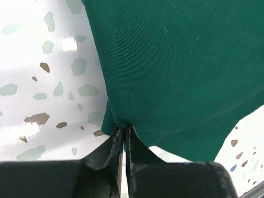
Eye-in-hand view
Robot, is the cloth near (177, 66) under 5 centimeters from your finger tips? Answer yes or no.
No
